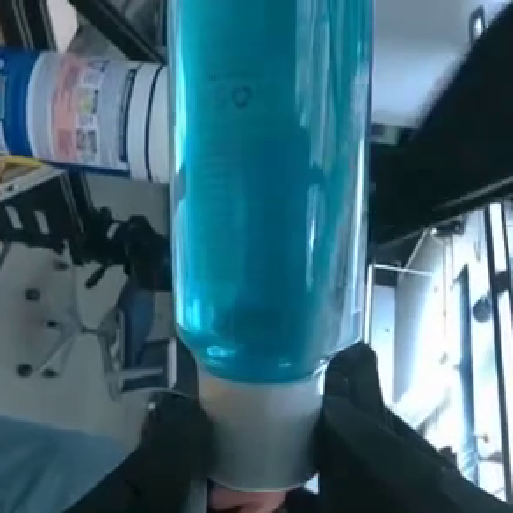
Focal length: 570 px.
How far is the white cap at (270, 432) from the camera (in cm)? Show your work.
Actual span: about 1.7 cm
Opposite edges: (213, 430), (311, 435)
Span in pixels = sqrt((311 - 213)^2 + (435 - 430)^2) = 98 px
Distance = focal length * actual span / span in pixels = 570 * 1.7 / 98 = 9.9 cm
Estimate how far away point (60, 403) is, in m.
3.223
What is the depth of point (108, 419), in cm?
308.8
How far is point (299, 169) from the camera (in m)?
0.083
